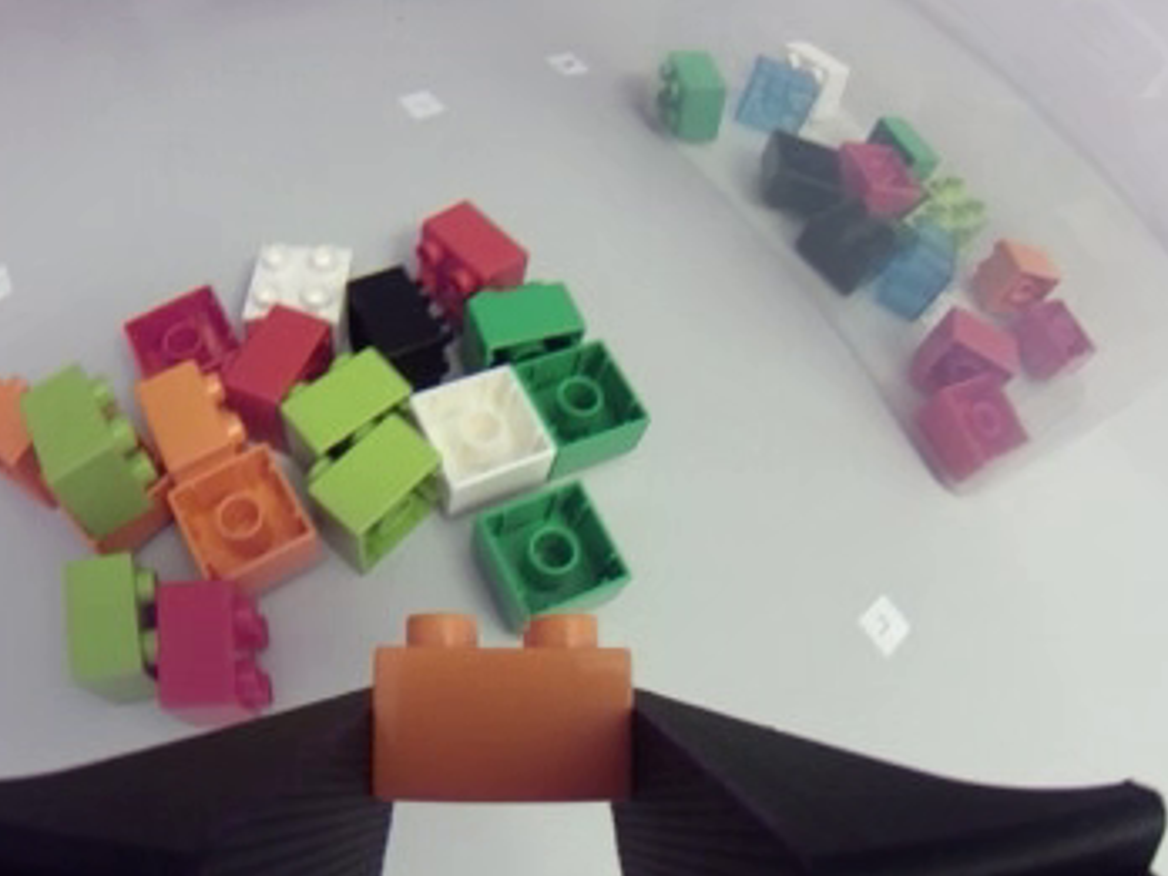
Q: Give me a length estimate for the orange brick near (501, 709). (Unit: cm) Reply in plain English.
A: The span of the orange brick near (501, 709) along its longest direction is 3.2 cm.
